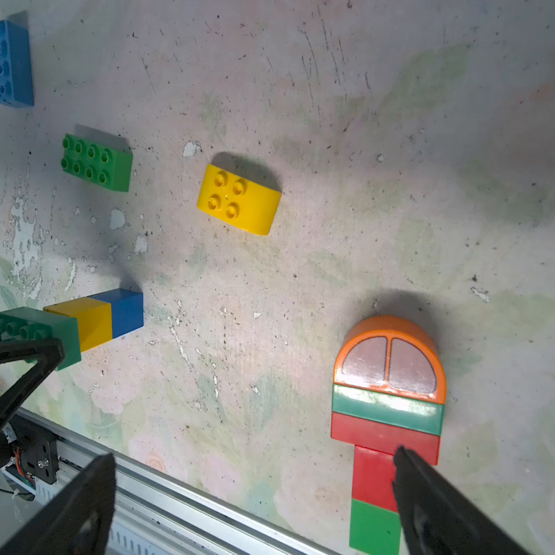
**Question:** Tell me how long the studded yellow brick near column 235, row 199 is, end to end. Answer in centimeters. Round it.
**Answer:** 6 cm

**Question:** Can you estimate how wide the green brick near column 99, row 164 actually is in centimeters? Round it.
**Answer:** 3 cm

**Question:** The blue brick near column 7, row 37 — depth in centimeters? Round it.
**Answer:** 30 cm

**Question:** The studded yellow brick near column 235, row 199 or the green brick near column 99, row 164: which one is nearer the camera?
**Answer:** the studded yellow brick

